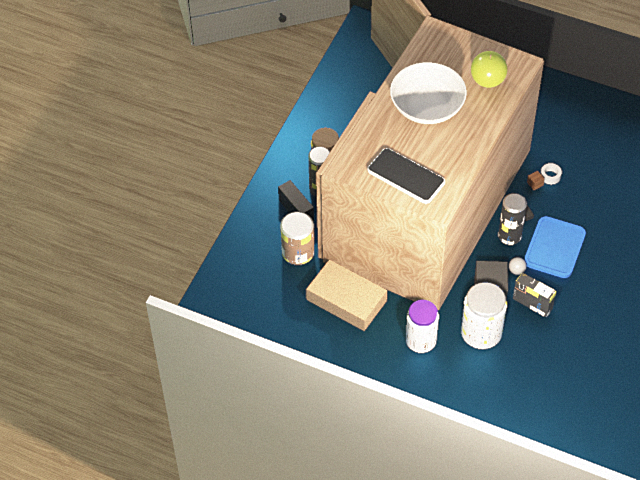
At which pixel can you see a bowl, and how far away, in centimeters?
(428, 92), 344.9 centimeters

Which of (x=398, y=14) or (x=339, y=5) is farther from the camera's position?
(x=339, y=5)

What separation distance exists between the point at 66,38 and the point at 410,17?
1892mm

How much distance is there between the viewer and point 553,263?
3.579 meters

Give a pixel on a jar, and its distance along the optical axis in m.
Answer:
[483,315], 3.345 m

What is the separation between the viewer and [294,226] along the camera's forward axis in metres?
3.516

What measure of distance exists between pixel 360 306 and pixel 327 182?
31.0 cm

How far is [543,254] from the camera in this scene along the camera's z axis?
3594 mm

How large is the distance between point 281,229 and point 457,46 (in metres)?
0.569

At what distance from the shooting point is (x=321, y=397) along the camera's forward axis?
336.1 centimetres

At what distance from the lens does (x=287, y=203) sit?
11.970ft

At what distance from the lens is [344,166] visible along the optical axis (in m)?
3.342

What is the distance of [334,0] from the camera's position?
5204 millimetres

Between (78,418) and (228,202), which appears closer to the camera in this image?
(78,418)

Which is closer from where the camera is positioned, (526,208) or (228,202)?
(526,208)

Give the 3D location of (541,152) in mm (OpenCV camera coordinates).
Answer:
(529, -209, 3764)

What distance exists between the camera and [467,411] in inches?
132.68

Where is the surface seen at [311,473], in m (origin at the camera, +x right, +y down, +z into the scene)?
(-0.020, 0.547, 3.689)

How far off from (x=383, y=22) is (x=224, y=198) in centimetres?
117.3
